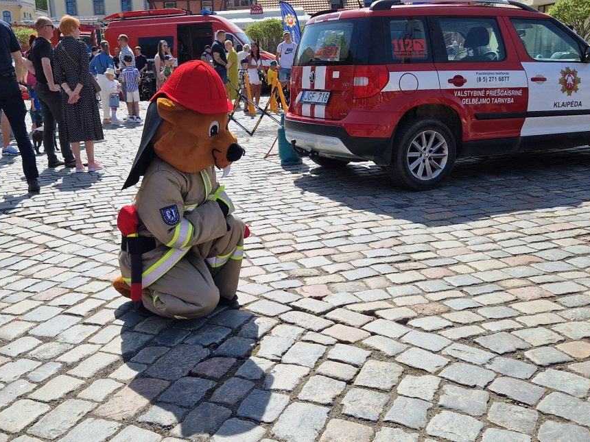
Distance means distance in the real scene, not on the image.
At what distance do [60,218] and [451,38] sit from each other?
14.9ft

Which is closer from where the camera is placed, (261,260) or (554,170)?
(261,260)

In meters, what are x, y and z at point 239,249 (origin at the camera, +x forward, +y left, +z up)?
(3.99, 0.34, -0.18)

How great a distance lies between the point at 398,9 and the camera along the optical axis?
694 centimetres

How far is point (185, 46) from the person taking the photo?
24274 millimetres

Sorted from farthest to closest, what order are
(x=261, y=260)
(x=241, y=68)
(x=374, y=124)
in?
(x=241, y=68) > (x=374, y=124) > (x=261, y=260)

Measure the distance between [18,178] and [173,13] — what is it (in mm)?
18473

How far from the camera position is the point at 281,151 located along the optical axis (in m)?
8.88

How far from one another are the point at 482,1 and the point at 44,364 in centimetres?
635

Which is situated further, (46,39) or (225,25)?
(225,25)

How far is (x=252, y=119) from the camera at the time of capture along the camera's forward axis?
1507cm

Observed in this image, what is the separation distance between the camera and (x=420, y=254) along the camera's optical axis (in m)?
5.00

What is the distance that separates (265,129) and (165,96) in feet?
31.8

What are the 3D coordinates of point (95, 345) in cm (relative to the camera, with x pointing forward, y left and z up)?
(359, 111, -69)

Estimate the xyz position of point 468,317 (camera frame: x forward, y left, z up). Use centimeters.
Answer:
(382, -102, -57)

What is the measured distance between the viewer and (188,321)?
12.7ft

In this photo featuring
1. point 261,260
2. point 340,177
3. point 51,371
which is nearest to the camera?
point 51,371

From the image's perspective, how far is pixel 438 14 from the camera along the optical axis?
7.10 meters

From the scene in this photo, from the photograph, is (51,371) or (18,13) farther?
(18,13)

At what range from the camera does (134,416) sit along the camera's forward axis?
289 cm

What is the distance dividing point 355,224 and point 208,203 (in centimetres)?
234

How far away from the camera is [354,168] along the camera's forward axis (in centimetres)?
857

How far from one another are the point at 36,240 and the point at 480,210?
4093 mm
